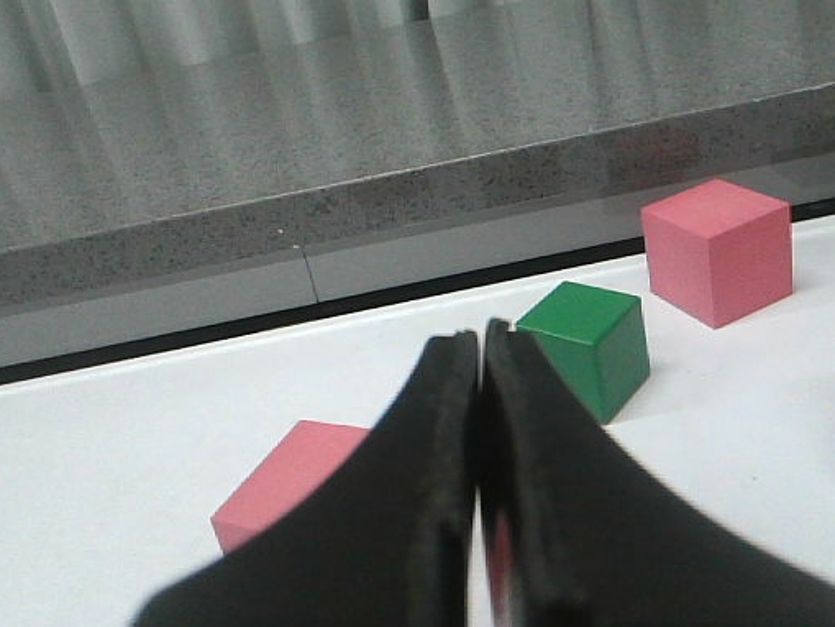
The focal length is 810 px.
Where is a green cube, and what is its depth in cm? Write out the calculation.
Location: (588, 327)
Endpoints: (556, 289), (641, 384)
Span in pixels = sqrt((641 - 556)^2 + (384 - 289)^2) = 127 px
True span: about 6.5 cm
Depth = focal length * true span / span in pixels = 810 * 6.5 / 127 = 41.5 cm
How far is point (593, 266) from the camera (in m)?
0.55
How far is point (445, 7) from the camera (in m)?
1.04
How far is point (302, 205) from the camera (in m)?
0.52
